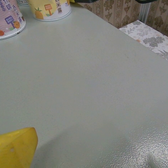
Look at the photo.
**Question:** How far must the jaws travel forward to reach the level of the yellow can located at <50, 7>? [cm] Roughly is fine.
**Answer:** 19 cm

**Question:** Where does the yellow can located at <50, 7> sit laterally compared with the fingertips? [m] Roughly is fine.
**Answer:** 0.09 m left

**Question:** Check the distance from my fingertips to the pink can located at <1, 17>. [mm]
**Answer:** 221 mm

